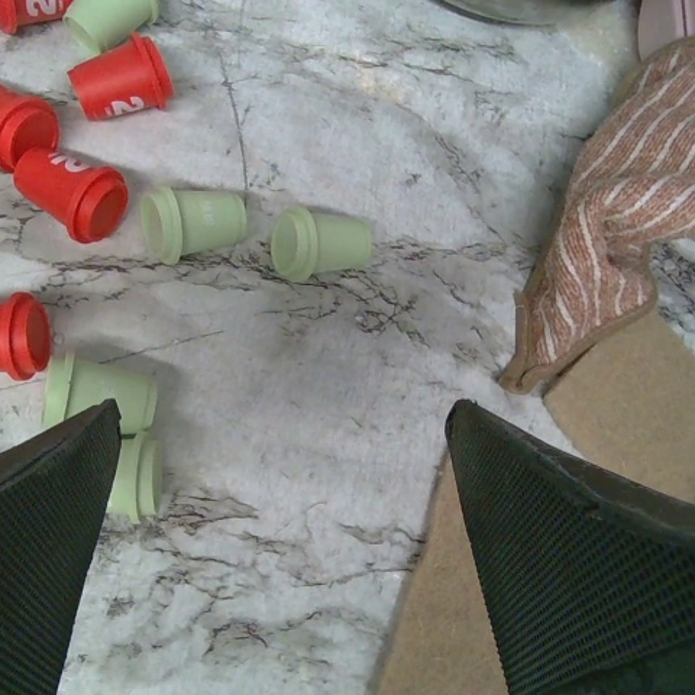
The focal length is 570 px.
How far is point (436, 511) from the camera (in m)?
0.273
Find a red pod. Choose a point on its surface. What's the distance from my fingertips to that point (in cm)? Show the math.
Where the fingertips would meet: pixel (271, 419), depth ~ 14.9 cm
Red pod: pixel (123, 80), depth ~ 26.8 cm
Forward = object depth - fingertip depth = 26.8 - 14.9 = 11.9 cm
Right of the fingertips ~ -7.4 cm
Down from the fingertips ~ -14.6 cm
Distance = sqrt(forward**2 + right**2 + down**2) = sqrt(11.9**2 + (-7.4)**2 + (-14.6)**2) = 20.2 cm
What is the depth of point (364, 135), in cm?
32.6
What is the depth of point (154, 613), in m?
0.239
